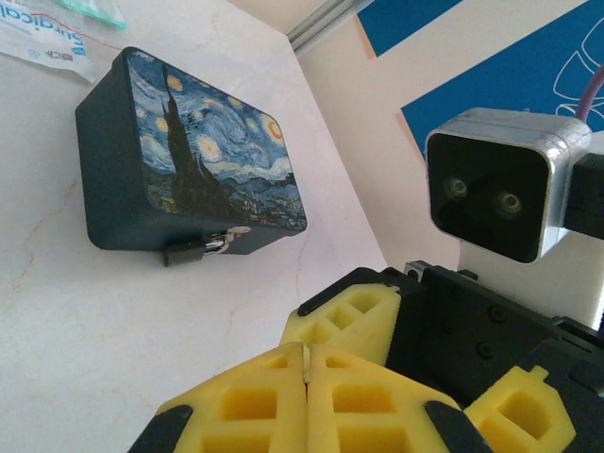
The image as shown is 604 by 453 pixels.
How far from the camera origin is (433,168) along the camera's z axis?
0.129 metres

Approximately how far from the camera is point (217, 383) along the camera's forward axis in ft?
0.234

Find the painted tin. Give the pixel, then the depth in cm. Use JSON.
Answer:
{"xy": [203, 151], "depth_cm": 27.5}

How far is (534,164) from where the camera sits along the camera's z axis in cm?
10.3

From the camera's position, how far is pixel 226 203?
275mm

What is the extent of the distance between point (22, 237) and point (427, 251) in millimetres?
637

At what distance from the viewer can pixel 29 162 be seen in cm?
24.6

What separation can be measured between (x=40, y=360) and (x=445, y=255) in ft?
2.104

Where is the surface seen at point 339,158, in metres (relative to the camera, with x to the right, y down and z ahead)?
(0.069, -0.125, 0.702)

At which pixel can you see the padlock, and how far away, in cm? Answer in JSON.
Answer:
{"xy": [197, 250], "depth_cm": 28.8}

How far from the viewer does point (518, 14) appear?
60.0cm

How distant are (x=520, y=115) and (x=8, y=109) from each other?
302 millimetres

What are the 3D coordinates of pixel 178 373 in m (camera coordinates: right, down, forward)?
(-0.092, 0.111, 0.274)

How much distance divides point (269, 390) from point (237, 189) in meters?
0.233

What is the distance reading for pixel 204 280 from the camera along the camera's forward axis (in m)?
0.328

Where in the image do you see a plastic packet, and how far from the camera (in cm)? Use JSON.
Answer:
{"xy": [42, 47], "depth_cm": 27.8}

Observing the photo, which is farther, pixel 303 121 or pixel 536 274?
pixel 303 121

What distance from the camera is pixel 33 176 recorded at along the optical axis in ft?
0.803

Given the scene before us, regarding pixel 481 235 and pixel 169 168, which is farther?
pixel 169 168

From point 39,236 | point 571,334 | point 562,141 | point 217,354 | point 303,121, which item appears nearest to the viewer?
point 562,141
